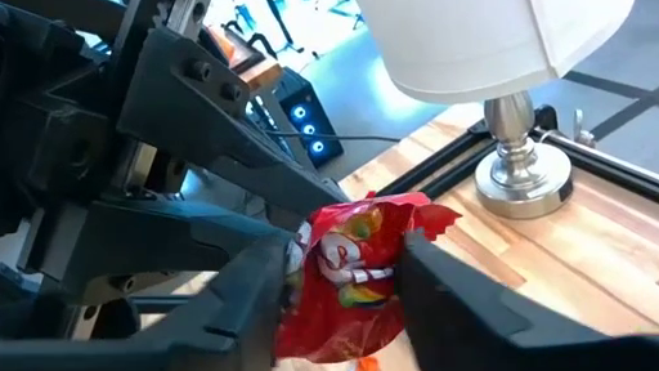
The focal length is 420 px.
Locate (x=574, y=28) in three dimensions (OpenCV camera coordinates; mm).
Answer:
(207, -132, 362)

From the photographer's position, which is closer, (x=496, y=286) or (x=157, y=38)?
(x=496, y=286)

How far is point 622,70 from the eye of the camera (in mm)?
1964

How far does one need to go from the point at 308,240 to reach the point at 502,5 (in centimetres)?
33.3

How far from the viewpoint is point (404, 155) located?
2.618 ft

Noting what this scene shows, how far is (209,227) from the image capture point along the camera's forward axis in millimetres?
110

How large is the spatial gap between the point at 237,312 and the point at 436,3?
36.6cm

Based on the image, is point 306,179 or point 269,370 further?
point 306,179

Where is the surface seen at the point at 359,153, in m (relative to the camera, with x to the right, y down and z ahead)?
(0.153, -0.163, 2.182)

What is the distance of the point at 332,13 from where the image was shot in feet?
11.715

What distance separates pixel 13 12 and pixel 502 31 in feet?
1.180

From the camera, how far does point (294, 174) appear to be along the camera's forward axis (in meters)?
0.110

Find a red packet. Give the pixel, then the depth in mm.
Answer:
[349,264], 99 mm

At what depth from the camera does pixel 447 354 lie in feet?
0.252

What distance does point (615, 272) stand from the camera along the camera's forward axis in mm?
484

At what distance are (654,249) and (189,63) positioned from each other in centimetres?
56.1

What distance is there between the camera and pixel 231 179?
109 mm

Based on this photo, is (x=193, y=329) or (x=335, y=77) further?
(x=335, y=77)
